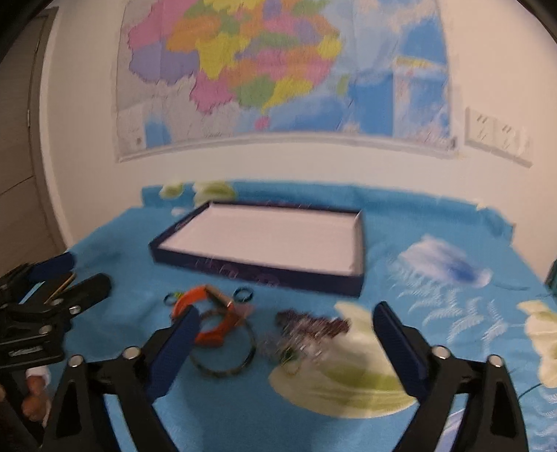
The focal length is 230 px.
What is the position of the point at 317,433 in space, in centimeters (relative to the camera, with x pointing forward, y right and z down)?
(10.5, 2.7, 14.3)

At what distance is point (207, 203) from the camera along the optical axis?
17.40 inches

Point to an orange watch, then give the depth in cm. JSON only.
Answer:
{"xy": [214, 334], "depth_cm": 18.2}

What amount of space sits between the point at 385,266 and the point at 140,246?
401 millimetres

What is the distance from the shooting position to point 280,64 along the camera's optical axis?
384 mm

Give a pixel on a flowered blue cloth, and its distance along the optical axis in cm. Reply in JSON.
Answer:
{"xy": [449, 270], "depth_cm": 24.9}

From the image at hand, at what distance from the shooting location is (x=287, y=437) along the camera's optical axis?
0.342 ft

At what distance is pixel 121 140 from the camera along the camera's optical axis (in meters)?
0.559

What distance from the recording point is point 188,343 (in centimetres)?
8.7

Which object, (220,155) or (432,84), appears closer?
(432,84)

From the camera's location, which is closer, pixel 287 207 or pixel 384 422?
pixel 384 422

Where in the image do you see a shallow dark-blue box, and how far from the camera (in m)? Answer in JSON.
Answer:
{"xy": [253, 274], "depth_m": 0.254}

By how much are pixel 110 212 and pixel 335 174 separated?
81.8 cm

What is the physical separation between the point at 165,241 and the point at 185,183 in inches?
11.02

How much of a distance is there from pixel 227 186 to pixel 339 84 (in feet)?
1.116

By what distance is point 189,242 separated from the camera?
1.172 feet

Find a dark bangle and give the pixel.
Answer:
[226,372]

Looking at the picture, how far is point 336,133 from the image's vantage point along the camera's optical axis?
42.7 cm

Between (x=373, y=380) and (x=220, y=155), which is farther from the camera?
(x=220, y=155)

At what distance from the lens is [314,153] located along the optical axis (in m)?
0.457

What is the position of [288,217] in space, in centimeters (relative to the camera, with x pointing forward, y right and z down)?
(41.0, 1.7, -1.5)
